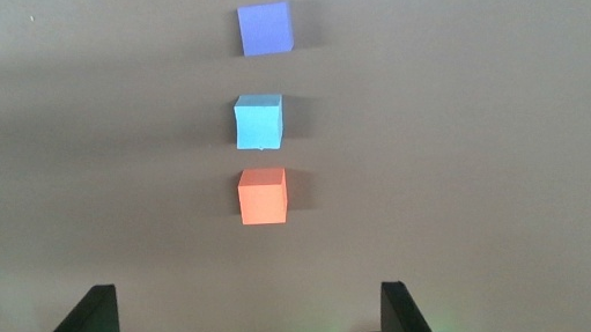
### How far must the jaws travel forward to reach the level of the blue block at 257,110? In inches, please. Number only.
17.0

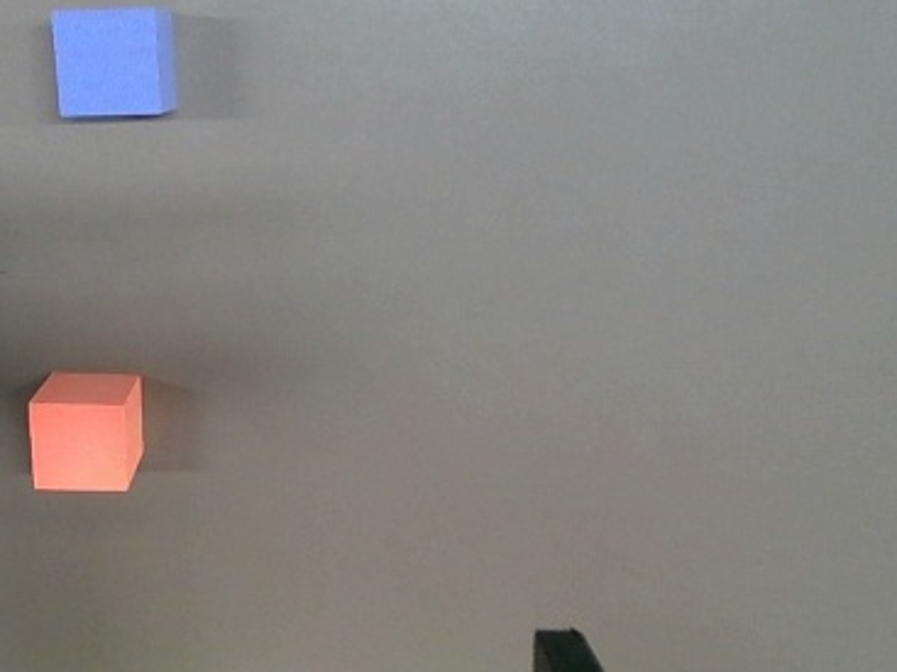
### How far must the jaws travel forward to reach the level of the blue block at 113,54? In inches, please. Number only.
15.7

